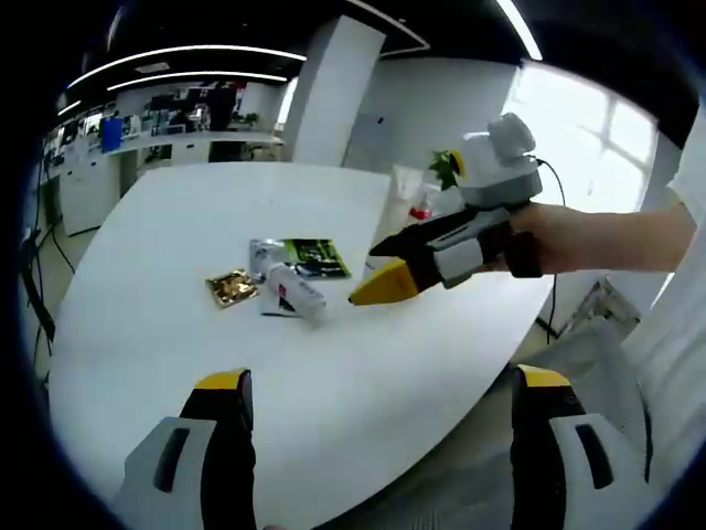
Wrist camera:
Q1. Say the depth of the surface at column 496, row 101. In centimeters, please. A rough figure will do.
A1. 174 centimeters.

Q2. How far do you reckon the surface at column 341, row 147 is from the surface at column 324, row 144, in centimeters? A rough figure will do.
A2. 26 centimeters.

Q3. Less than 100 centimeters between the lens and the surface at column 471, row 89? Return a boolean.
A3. False

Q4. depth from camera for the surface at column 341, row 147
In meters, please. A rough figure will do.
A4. 2.73 meters.

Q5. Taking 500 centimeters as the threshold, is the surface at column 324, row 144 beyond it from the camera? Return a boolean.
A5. False

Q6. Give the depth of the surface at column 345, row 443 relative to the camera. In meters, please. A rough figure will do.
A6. 0.16 meters.

